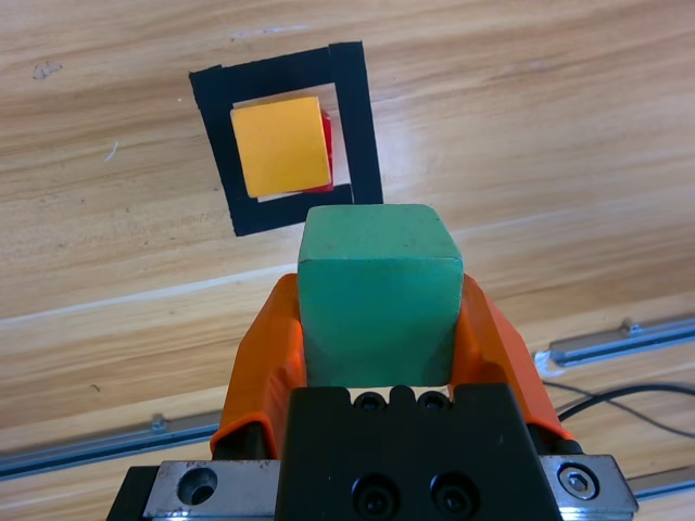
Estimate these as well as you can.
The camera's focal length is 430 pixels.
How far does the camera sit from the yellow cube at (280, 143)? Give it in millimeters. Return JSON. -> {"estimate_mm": 187}
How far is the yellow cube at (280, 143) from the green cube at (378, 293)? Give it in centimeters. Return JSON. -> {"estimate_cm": 10.6}
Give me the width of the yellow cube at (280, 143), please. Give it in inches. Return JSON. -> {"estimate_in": 1.5}
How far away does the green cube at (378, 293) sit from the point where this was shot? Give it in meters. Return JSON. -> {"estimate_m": 0.108}
